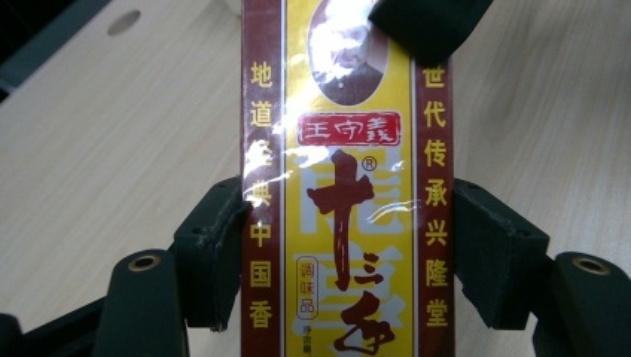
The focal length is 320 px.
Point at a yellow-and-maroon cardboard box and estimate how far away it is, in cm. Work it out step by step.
Location: (347, 164)
Endpoints: (243, 178), (451, 178)
Size in pixels = 451 − 243 = 208 px
Physical size ≈ 5.3 cm
Depth = focal length × physical size ÷ size in pixels = 320 × 5.3 ÷ 208 = 8.2 cm
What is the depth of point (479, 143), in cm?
17.5
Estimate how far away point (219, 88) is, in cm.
27.2
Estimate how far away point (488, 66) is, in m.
0.199
